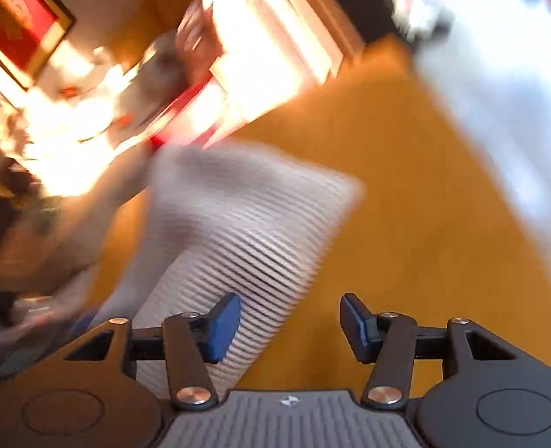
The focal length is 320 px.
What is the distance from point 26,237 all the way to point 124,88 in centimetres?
135.8

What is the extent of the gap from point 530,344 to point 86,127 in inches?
76.24

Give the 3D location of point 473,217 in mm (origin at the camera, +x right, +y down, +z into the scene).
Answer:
(111, -3, 158)

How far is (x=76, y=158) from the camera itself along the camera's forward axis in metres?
1.75

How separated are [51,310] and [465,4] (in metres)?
2.65

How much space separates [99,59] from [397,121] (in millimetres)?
1799

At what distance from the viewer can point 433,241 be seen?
0.17m

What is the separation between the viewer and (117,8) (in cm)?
130.8

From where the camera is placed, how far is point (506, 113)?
2.815 ft

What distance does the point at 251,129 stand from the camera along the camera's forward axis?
1.346 feet

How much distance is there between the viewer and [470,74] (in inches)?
42.39

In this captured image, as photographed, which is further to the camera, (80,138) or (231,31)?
(80,138)

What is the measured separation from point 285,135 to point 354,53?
0.85 metres

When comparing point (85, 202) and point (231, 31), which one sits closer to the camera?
point (231, 31)

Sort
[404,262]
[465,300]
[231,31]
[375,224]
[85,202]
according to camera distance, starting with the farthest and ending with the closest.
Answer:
[85,202], [231,31], [375,224], [404,262], [465,300]

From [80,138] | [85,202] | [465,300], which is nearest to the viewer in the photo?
[465,300]

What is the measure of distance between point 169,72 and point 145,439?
1.52 meters

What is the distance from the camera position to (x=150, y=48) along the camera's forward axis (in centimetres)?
124.7

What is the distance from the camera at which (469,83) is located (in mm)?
1048

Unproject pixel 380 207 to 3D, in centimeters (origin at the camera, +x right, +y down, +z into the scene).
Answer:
(6.8, -1.1, 20.4)

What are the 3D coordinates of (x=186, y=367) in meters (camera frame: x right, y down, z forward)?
(-0.020, 0.032, 0.066)

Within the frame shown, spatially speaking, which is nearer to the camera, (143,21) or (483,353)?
(483,353)

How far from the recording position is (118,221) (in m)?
0.51
